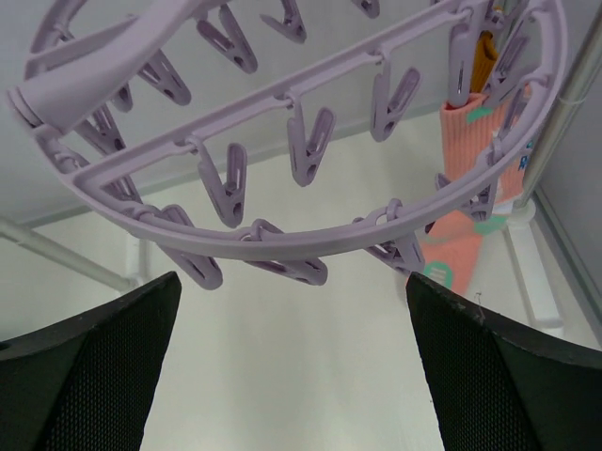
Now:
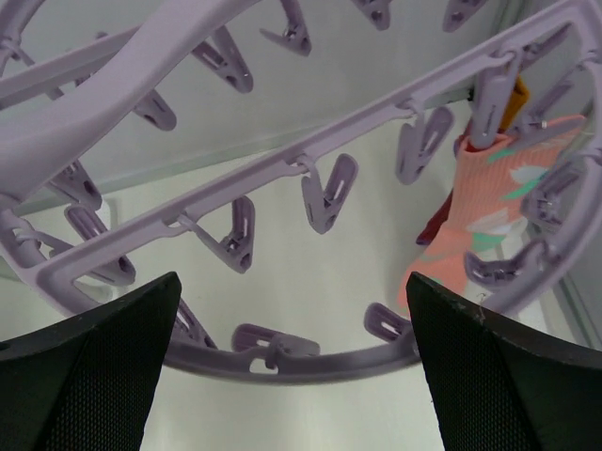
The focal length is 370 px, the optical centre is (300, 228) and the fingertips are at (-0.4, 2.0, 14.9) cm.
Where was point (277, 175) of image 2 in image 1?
[267, 107]
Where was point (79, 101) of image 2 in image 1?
[103, 58]
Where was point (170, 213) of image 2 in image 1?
[180, 136]
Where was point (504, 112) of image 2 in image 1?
[473, 68]
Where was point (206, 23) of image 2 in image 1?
out of view
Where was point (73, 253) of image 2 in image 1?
[102, 163]
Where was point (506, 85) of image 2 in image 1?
[470, 41]
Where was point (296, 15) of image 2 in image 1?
[292, 6]
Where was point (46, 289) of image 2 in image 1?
[81, 189]
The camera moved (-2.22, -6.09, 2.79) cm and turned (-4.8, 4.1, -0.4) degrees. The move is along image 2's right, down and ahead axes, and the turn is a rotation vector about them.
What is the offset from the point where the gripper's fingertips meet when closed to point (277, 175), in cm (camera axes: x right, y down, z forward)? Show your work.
In image 1: (267, 107)
Lens distortion: small
Corrected for the turn = (267, 107) rotated by (4.8, -4.1, 0.4) degrees = (240, 70)
Shift in y = 70 - 175 = -105 px
Pixels from centre = 70 - 228 = -158 px
Depth = (focal length * move down - pixels from centre * move ahead) / shift = (370 * (-6.09) - (-158) * 2.79) / (-105) = (-2253.3 - (-440.82)) / (-105) = -1812.48 / (-105) = 17.3 cm
Right of the camera = (x - centre x) * depth / focal length = (277 - 300) * 17.3 / 370 = -1.1 cm
Down from the camera = (y - centre y) * depth / focal length = (175 - 228) * 17.3 / 370 = -2.5 cm
Offset = (right, down, depth) - fingertips = (-1.1, -2.5, 17.3) - (-0.4, 2.0, 14.9) = (-0.7, -4.5, 2.4) cm
Between the fingers? no
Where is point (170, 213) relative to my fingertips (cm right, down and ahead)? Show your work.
In image 1: (180, 136)
Lens distortion: small
Corrected for the turn = (180, 136) rotated by (4.8, -4.1, 0.4) degrees = (147, 98)
Shift in y = 98 - 213 = -115 px
Pixels from centre = 98 - 228 = -130 px
Depth = (focal length * move down - pixels from centre * move ahead) / shift = (370 * (-6.09) - (-130) * 2.79) / (-115) = (-2253.3 - (-362.7)) / (-115) = -1890.6 / (-115) = 16.4 cm
Right of the camera = (x - centre x) * depth / focal length = (170 - 300) * 16.4 / 370 = -5.8 cm
Down from the camera = (y - centre y) * depth / focal length = (213 - 228) * 16.4 / 370 = -0.7 cm
Offset = (right, down, depth) - fingertips = (-5.8, -0.7, 16.4) - (-0.4, 2.0, 14.9) = (-5.4, -2.7, 1.5) cm
Between the fingers? no
